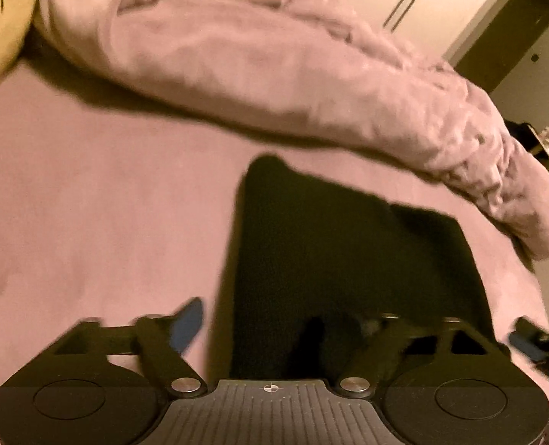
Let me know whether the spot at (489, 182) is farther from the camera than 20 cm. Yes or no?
Yes.
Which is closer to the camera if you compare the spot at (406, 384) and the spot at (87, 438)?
The spot at (87, 438).
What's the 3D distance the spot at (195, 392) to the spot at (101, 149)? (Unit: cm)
27.3 cm.
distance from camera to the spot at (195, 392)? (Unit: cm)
5.7 cm.
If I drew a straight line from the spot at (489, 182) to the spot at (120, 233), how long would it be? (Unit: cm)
60.4 cm.
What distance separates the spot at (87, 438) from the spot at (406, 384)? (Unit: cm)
7.3 cm.
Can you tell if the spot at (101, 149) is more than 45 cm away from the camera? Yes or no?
No.
